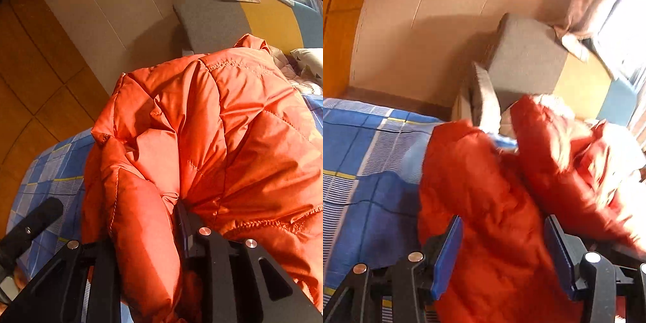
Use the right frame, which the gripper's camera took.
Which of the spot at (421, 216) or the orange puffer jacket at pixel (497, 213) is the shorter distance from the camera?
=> the orange puffer jacket at pixel (497, 213)
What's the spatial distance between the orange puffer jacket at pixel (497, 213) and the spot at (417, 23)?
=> 128.4cm
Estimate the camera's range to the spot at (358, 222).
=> 18.9cm
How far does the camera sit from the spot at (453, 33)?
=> 102.5cm
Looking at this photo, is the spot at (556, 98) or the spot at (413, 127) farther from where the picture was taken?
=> the spot at (556, 98)
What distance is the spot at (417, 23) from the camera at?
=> 96.1cm
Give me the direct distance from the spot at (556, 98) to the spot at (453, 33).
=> 73.3cm
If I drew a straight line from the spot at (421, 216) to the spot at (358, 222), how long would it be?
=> 8.8cm
